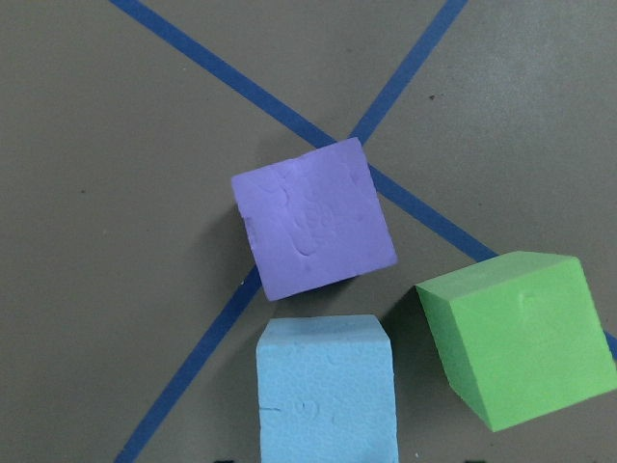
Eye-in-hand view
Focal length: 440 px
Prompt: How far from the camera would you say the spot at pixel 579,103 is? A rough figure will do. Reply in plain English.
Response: The camera is separated from the spot at pixel 579,103 by 10 in.

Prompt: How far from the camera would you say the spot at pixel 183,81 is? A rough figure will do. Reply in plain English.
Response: The camera is separated from the spot at pixel 183,81 by 10 in.

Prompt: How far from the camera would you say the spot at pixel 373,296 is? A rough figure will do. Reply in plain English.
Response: The camera is separated from the spot at pixel 373,296 by 10 in.

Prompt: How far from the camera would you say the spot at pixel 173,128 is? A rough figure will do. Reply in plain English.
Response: The camera is separated from the spot at pixel 173,128 by 10 in.

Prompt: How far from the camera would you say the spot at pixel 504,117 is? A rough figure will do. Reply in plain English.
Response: The camera is separated from the spot at pixel 504,117 by 10 in.

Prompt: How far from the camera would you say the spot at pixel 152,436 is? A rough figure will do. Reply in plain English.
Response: The camera is separated from the spot at pixel 152,436 by 10 in.

